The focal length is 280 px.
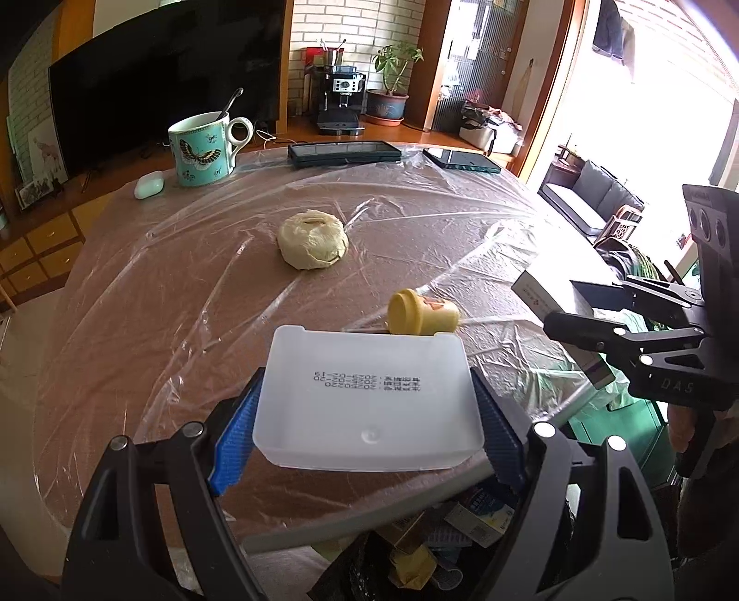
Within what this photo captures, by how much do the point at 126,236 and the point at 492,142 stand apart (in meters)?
1.74

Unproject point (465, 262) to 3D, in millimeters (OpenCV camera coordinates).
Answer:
(94, -38, 258)

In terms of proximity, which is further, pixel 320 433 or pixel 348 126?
pixel 348 126

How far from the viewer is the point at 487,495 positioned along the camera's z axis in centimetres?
26.8

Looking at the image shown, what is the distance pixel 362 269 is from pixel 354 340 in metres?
0.13

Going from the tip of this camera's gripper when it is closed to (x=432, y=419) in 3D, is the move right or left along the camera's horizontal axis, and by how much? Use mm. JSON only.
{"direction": "right", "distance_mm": 23}

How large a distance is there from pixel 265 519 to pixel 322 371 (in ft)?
0.31

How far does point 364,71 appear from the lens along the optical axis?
1.31m

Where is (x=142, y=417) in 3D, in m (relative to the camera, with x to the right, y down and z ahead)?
(-0.142, 0.073, 0.126)

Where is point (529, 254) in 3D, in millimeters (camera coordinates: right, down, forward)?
(188, -54, 286)

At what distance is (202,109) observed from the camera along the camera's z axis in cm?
95.0

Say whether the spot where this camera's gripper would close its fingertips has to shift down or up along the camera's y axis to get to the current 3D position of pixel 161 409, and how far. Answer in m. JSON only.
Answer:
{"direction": "down", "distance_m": 0.032}

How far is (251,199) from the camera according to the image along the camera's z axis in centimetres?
28.1

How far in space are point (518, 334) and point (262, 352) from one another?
0.20 metres

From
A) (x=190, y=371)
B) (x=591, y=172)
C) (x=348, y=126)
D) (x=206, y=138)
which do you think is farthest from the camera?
(x=591, y=172)

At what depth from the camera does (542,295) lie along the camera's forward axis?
14.4cm

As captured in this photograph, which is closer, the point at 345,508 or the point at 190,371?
the point at 345,508

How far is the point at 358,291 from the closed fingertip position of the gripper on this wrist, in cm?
9.7

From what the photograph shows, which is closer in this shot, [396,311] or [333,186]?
[396,311]

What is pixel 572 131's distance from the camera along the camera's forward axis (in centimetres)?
205.7

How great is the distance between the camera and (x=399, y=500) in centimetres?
11.2

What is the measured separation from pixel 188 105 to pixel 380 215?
1.36 meters

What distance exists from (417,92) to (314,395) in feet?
6.14

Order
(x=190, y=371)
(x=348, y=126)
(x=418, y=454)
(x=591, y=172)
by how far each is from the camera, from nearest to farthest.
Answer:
1. (x=418, y=454)
2. (x=190, y=371)
3. (x=348, y=126)
4. (x=591, y=172)

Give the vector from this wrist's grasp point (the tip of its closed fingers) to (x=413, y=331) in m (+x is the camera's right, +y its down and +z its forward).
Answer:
(0.029, -0.017, 0.041)

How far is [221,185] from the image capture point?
11.64 inches

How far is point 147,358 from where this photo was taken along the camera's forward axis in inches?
5.99
